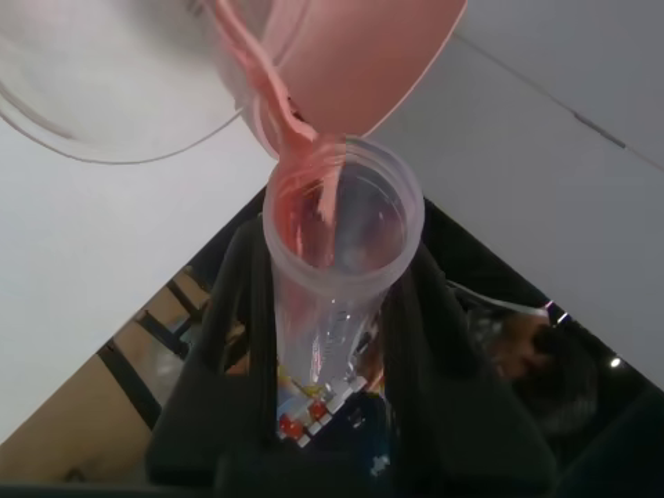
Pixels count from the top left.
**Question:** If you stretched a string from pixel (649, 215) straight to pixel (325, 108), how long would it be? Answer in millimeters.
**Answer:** approximately 309 millimeters

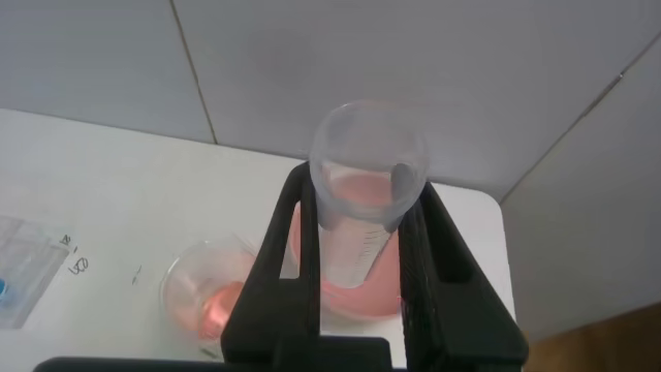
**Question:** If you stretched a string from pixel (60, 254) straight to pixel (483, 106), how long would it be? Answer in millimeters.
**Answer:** approximately 471 millimeters

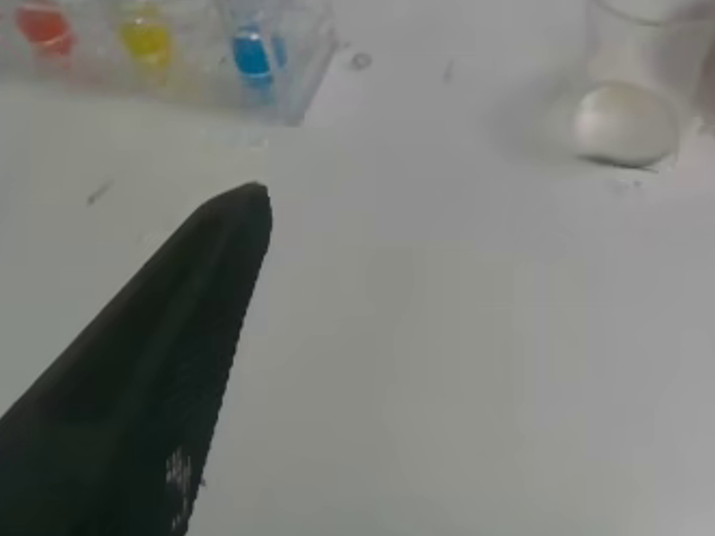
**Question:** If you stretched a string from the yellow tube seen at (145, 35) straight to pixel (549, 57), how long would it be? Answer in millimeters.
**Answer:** approximately 255 millimeters

